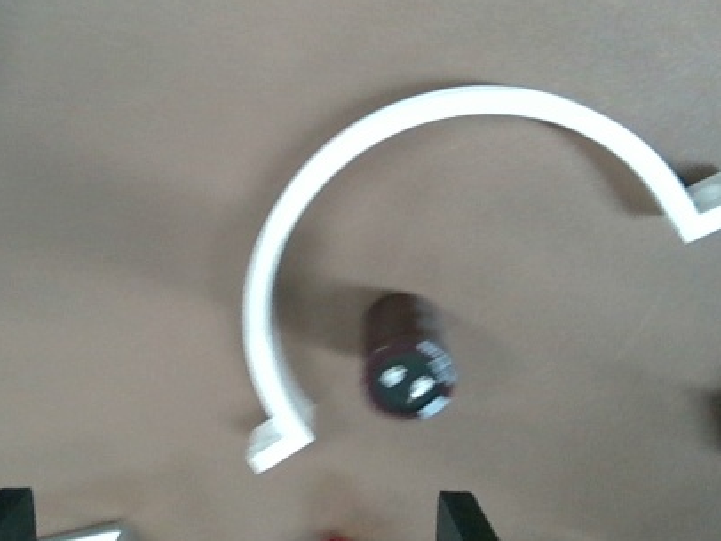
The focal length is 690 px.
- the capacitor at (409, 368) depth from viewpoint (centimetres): 21.9
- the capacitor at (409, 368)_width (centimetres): 2.7
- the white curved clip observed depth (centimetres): 21.6
